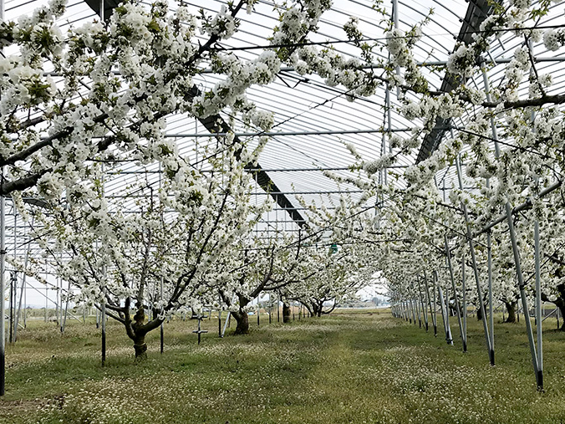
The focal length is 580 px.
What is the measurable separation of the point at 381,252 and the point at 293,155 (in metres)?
6.46

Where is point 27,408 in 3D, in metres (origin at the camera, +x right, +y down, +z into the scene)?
(-4.62, 3.58, 11.05)

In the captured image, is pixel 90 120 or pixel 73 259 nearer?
pixel 90 120

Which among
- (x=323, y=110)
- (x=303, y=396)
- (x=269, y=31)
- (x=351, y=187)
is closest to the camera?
(x=303, y=396)

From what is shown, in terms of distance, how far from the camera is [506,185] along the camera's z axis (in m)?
9.35

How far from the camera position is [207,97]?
5.08m

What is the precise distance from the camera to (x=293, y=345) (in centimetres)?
2194

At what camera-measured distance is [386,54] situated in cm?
669

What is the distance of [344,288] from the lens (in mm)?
50621

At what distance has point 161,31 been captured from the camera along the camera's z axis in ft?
15.4

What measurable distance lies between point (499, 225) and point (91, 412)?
11.3 meters

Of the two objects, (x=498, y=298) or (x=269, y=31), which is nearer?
(x=269, y=31)

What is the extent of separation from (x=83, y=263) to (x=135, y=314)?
12.3ft

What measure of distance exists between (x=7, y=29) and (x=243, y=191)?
9.17 metres

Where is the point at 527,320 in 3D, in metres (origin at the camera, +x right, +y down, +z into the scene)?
(4.80, 2.13, 10.94)

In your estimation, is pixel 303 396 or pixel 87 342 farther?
pixel 87 342

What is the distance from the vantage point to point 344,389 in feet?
37.5

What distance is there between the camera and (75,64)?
5896mm

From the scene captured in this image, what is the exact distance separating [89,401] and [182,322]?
33.9 meters

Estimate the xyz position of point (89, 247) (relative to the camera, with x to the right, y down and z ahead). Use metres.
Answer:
(-4.63, 0.87, 14.52)

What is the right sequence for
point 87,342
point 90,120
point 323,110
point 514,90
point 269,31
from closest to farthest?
point 90,120 → point 514,90 → point 269,31 → point 323,110 → point 87,342

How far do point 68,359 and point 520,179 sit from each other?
1446 cm

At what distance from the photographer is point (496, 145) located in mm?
9756
